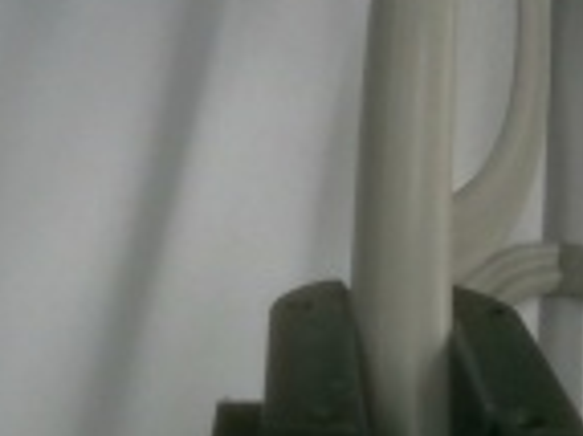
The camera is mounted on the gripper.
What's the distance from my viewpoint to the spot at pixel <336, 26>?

0.211 meters

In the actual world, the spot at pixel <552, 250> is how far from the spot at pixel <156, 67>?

0.094 meters

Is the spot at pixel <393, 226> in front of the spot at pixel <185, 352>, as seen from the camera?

yep

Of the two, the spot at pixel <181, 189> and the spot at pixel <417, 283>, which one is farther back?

the spot at pixel <181, 189>

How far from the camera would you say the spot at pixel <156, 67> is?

0.197 meters

